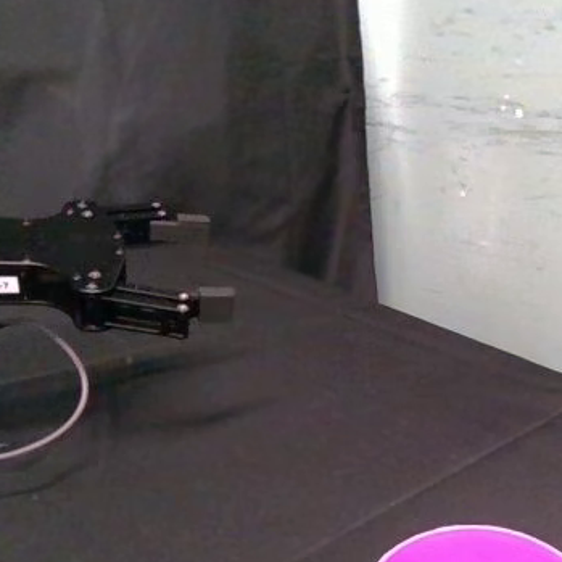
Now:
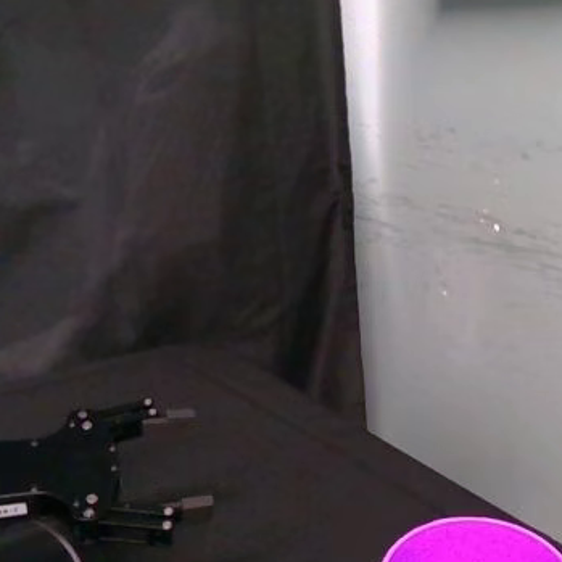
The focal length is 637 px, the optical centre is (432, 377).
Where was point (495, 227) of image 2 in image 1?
[517, 113]
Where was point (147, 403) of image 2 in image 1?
[155, 205]
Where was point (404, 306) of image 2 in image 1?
[419, 215]
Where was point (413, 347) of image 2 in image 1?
[428, 258]
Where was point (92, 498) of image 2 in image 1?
[95, 274]
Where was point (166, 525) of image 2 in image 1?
[182, 308]
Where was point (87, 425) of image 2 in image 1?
[88, 214]
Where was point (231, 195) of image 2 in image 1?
[236, 78]
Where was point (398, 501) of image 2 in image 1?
[430, 358]
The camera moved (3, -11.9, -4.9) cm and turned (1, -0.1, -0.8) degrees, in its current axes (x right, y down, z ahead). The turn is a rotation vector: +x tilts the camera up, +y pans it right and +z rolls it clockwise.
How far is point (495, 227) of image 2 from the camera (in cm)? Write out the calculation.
Match in image 1: (517, 113)
Lens distortion: small
Corrected for the turn = (517, 113) rotated by (-1, 0.1, 0.8) degrees = (521, 127)
Disparity in y = 127 - 227 = -100 px
Pixels from centre = 127 - 377 = -250 px
Depth = (focal length * move down - pixels from centre * move ahead) / disparity = (637 * (-11.9) - (-250) * (-4.9)) / (-100) = (-7580.3 - 1225) / (-100) = -8805.3 / (-100) = 88.1 cm
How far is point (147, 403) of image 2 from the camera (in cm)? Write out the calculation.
Match in image 1: (155, 205)
Lens distortion: small
Corrected for the turn = (155, 205) rotated by (-1, 0.1, 0.8) degrees = (160, 213)
Disparity in y = 213 - 403 = -190 px
Pixels from centre = 213 - 377 = -164 px
Depth = (focal length * move down - pixels from centre * move ahead) / disparity = (637 * (-11.9) - (-164) * (-4.9)) / (-190) = (-7580.3 - 803.6) / (-190) = -8383.9 / (-190) = 44.1 cm
